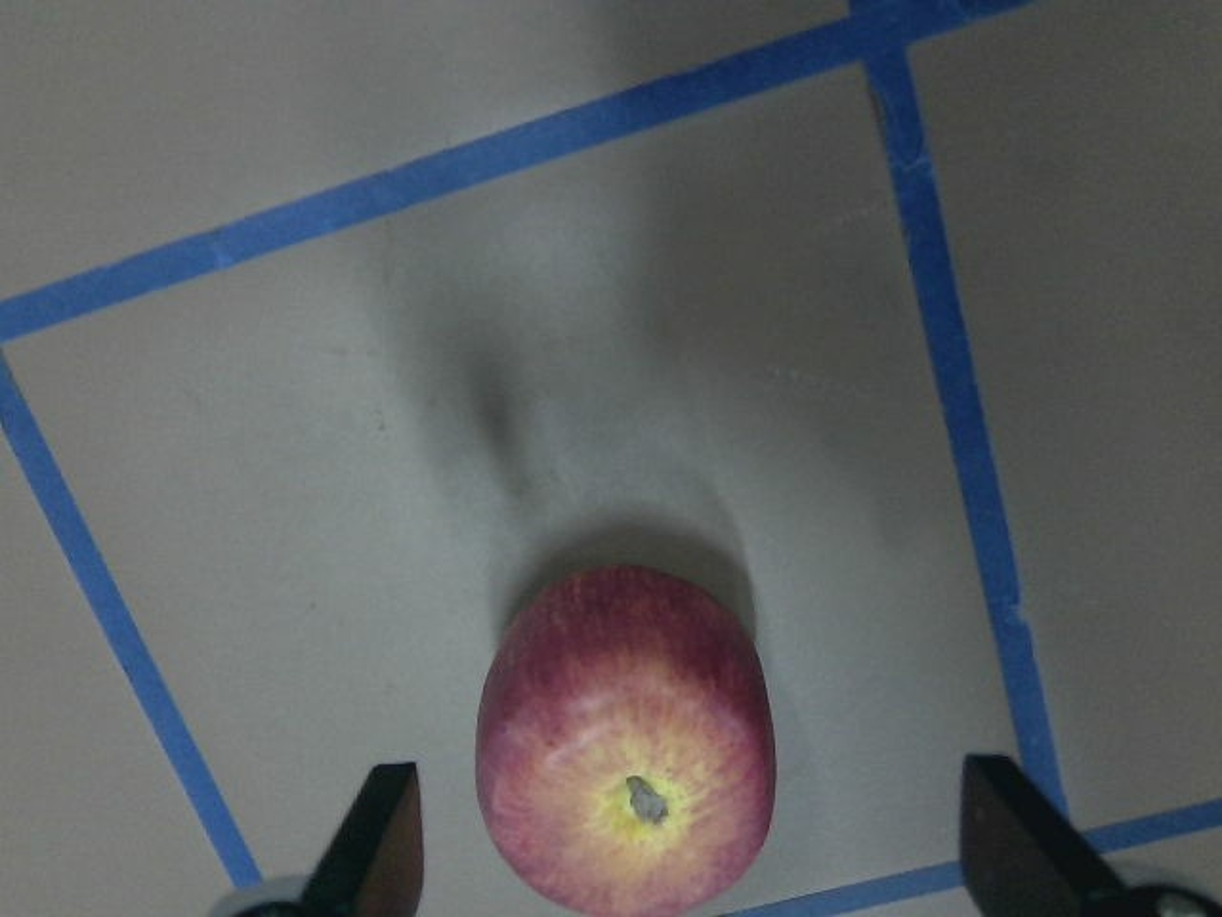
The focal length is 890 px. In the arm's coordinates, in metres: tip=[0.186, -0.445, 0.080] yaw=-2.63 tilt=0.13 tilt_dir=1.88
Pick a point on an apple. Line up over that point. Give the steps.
Apple: pixel (625, 759)
Where the gripper would land: (678, 694)
Offset right in the picture ≈ -0.011 m
Offset up in the picture ≈ -0.012 m
Picture right, in the arm's axes = (cos(yaw), sin(yaw)) = (cos(-2.63), sin(-2.63)) = (-0.872, -0.490)
Picture up, in the arm's axes = (-sin(yaw), cos(yaw)) = (0.490, -0.872)
Move = offset right * picture right + offset up * picture up = -0.011 * (-0.872, -0.490) + (-0.012) * (0.490, -0.872) = (0.004, 0.016) m
New position = tip + move = (0.186, -0.445) + (0.004, 0.016) = (0.190, -0.429) m
Distance to move = sqrt(0.004^2 + 0.016^2) = 0.016 m
Lined up to begin with (within 0.02 m)? 0.016 < 0.02, so yes
